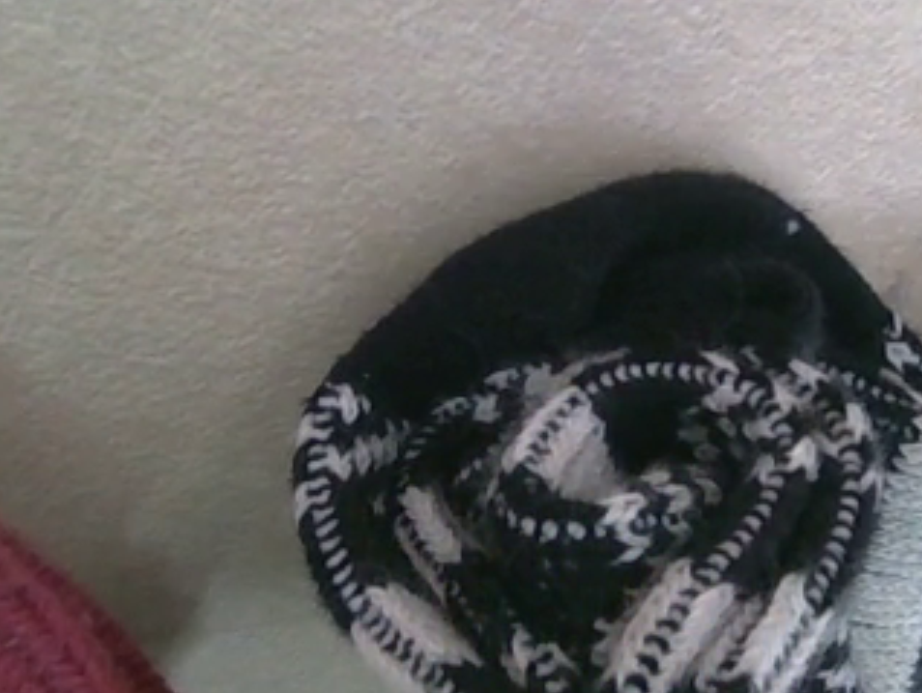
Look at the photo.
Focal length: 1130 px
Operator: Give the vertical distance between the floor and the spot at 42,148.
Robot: Measured up from the floor, the spot at 42,148 is at 0.0 centimetres.
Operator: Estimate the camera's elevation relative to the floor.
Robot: The lens's height over the floor is 8.2 centimetres.
